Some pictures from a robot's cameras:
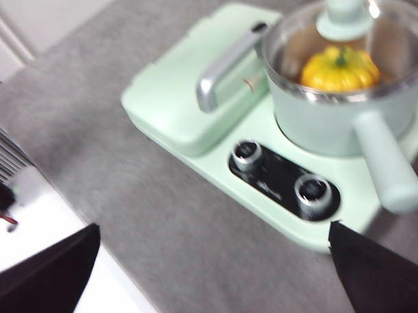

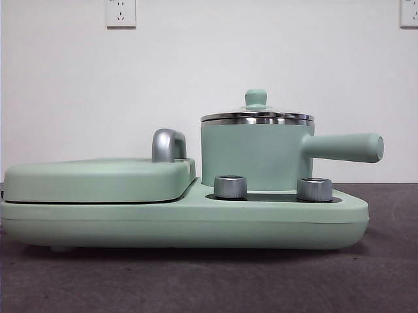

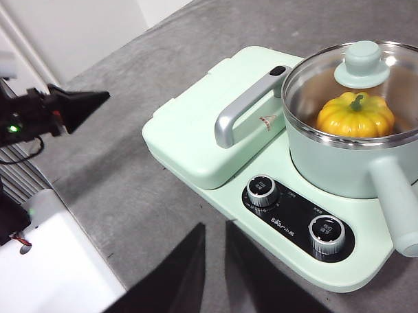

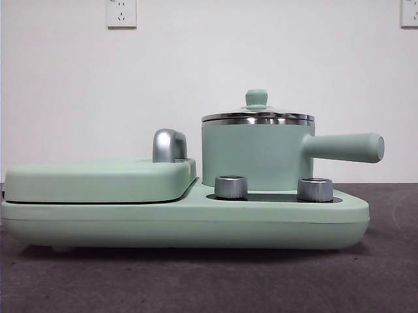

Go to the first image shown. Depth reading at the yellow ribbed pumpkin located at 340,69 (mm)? approx. 331 mm
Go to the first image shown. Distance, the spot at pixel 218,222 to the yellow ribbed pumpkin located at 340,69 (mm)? approx. 224 mm
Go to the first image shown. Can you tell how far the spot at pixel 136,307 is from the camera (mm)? approx. 353 mm
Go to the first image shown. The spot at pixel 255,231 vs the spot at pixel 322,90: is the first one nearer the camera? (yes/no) no
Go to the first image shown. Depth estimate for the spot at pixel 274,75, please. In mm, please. approx. 306 mm
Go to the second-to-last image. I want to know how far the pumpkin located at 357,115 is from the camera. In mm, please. approx. 341 mm
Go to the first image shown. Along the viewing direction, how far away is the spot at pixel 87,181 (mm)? approx. 491 mm
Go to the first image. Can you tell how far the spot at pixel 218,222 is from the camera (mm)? approx. 387 mm
